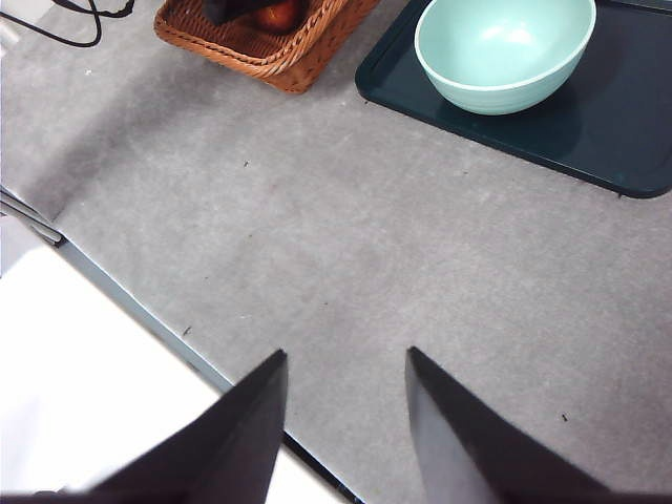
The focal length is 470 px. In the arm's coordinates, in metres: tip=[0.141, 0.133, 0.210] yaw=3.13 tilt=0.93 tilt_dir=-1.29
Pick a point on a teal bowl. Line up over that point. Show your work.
Teal bowl: pixel (496, 57)
Going straight down, the gripper lands at: (457, 448)
Gap right in the picture ~ 0.064 m
Gap up in the picture ~ 0.293 m
Picture right, in the arm's axes = (cos(yaw), sin(yaw)) = (cos(3.13), sin(3.13)) = (-1.000, 0.012)
Picture up, in the arm's axes = (-sin(yaw), cos(yaw)) = (-0.012, -1.000)
Move = gap right * picture right + gap up * picture up = 0.064 * (-1.000, 0.012) + 0.293 * (-0.012, -1.000) = (-0.068, -0.292) m
New position = tip + move = (0.141, 0.133) + (-0.068, -0.292) = (0.073, -0.159) m
Length of the move = sqrt((-0.068)**2 + (-0.292)**2) = 0.300 m
Lined up before the move (within 0.02 m)? 0.300 >= 0.02, so no
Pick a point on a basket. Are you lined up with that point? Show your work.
Basket: pixel (288, 62)
Going straight down, the gripper lands at: (457, 448)
Gap right in the picture ~ -0.094 m
Gap up in the picture ~ 0.285 m
Picture right, in the arm's axes = (cos(yaw), sin(yaw)) = (cos(3.13), sin(3.13)) = (-1.000, 0.012)
Picture up, in the arm's axes = (-sin(yaw), cos(yaw)) = (-0.012, -1.000)
Move = gap right * picture right + gap up * picture up = -0.094 * (-1.000, 0.012) + 0.285 * (-0.012, -1.000) = (0.091, -0.286) m
New position = tip + move = (0.141, 0.133) + (0.091, -0.286) = (0.232, -0.153) m
Length of the move = sqrt(0.091**2 + (-0.286)**2) = 0.300 m
Lined up (within 0.02 m)? 0.300 >= 0.02, so no
